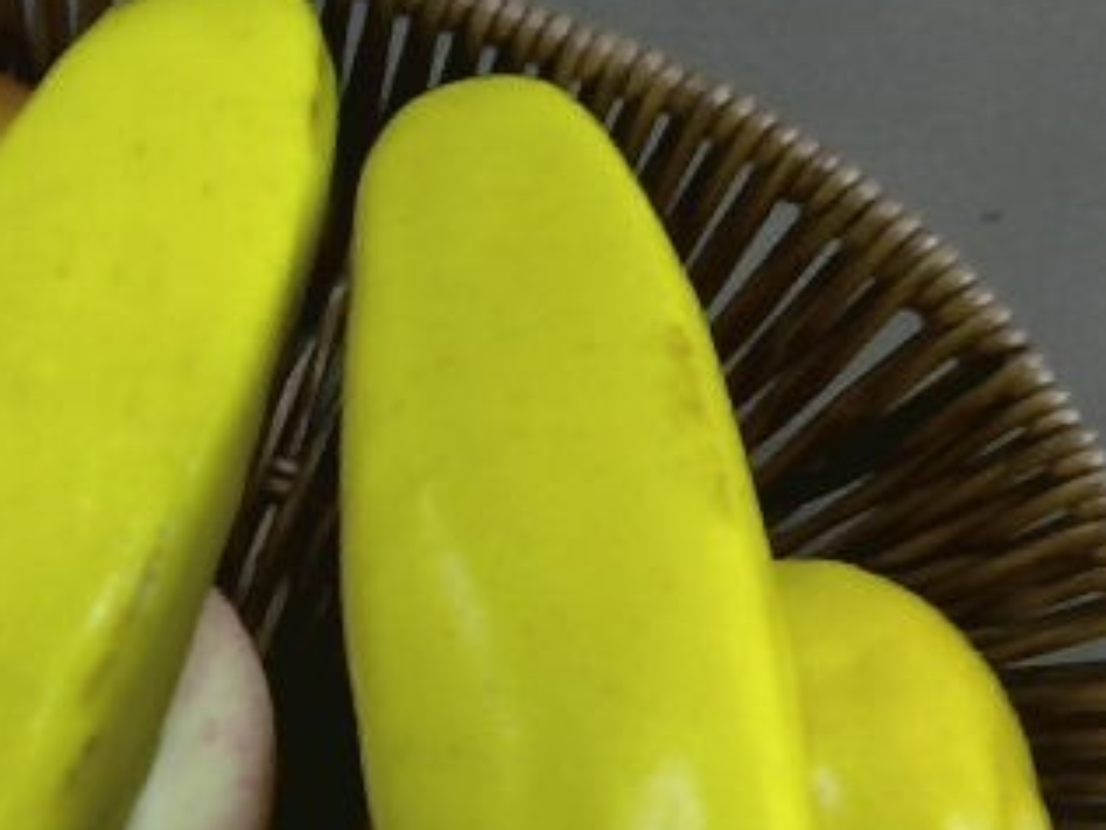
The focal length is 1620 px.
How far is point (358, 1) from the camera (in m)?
0.215
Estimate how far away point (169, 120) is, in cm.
16.7
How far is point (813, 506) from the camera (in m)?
0.242
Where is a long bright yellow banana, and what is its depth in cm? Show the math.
Location: (575, 684)
Edges: (364, 757), (792, 681)
Size in the image = √((792 - 364)² + (757 - 681)²) = 435 px
Physical size ≈ 3.7 cm
Depth = focal length × physical size / size in the image = 1620 × 3.7 / 435 = 13.8 cm
